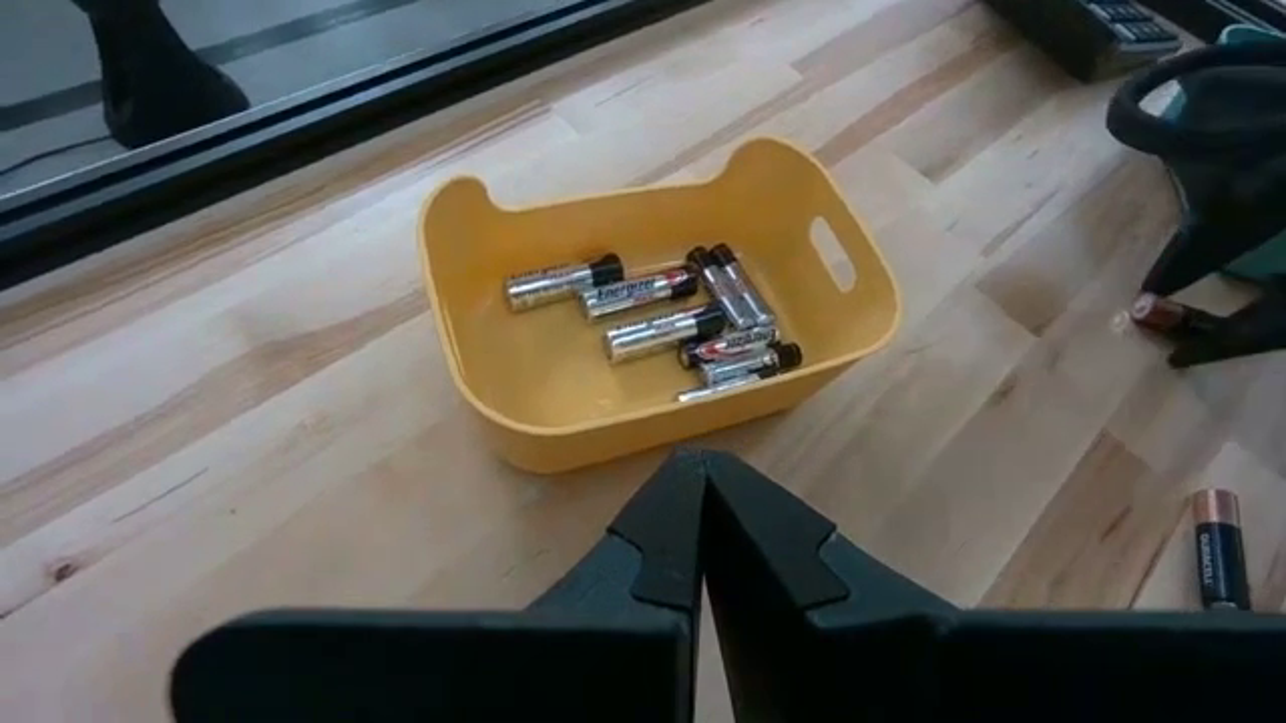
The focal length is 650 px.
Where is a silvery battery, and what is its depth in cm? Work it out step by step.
Position in the image: (627, 294)
Opposite edges: (584, 305), (695, 278)
Size in pixels = √((695 - 584)² + (305 - 278)²) = 114 px
True size ≈ 4.9 cm
Depth = focal length · true size / size in pixels = 650 · 4.9 / 114 = 27.9 cm
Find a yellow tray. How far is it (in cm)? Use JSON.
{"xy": [503, 344], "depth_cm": 25.2}
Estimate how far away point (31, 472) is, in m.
0.20
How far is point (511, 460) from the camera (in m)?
0.22
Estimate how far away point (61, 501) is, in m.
0.20
